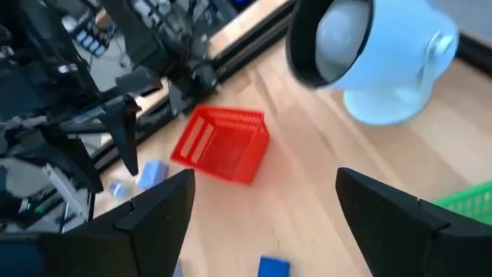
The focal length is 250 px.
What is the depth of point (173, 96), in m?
0.573
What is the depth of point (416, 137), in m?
0.297
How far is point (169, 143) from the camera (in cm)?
54.5
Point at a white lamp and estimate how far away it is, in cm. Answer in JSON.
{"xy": [383, 41], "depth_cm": 20.1}
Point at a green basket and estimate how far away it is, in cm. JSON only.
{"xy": [469, 202], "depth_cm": 21.2}
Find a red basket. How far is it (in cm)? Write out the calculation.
Pixel: (223, 142)
Opposite edges: (210, 174), (234, 108)
Span in the image = √((234 - 210)² + (174 - 108)²) = 70 px
True span ≈ 12.6 cm
Depth = focal length · true span / span in the image = 250 · 12.6 / 70 = 45.0 cm
